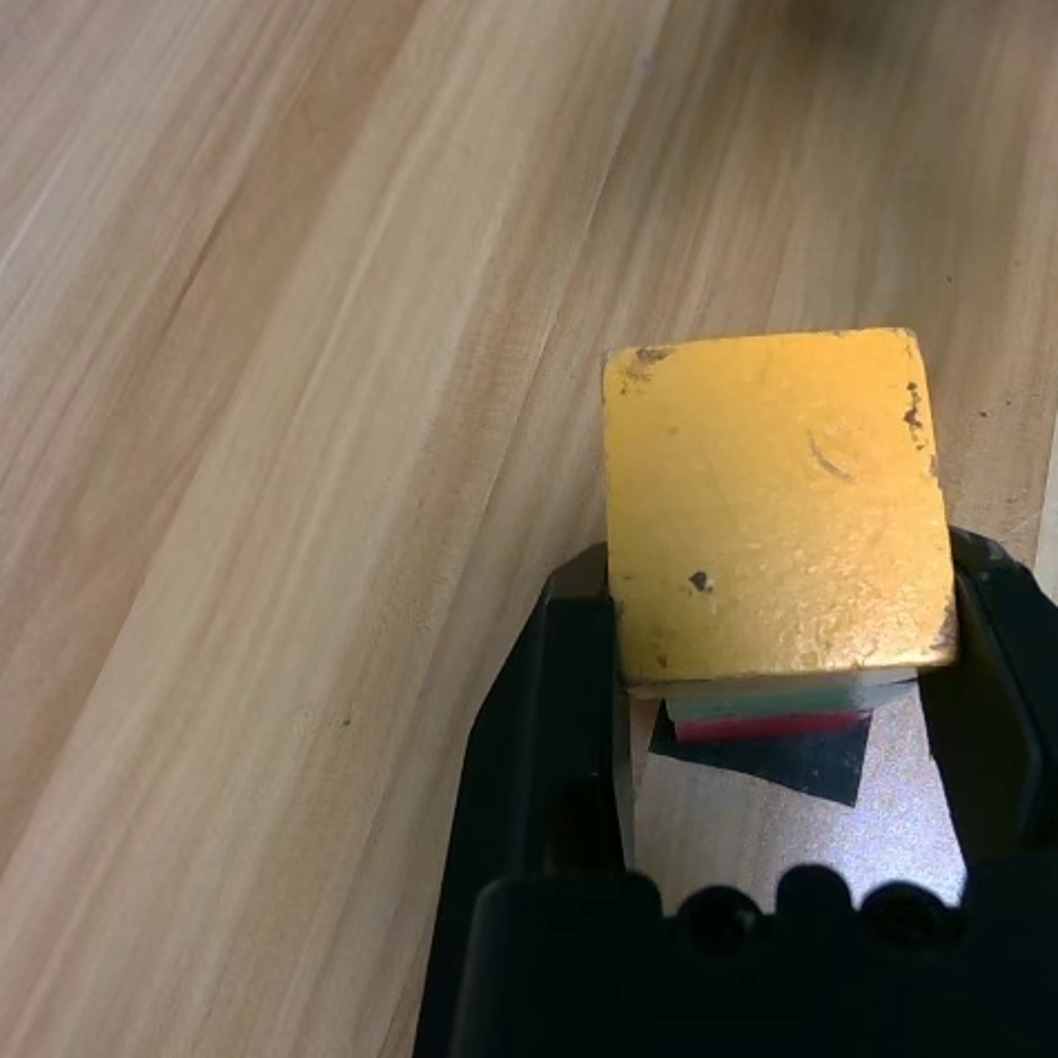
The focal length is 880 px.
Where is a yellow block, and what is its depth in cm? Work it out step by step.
Location: (778, 506)
Endpoints: (609, 540), (946, 511)
Size in the image = √((946 - 609)² + (540 - 511)²) = 338 px
Real size ≈ 4.1 cm
Depth = focal length × real size / size in the image = 880 × 4.1 / 338 = 10.7 cm
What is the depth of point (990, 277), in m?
0.242
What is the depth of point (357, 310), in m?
0.248
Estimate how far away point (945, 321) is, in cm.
23.8
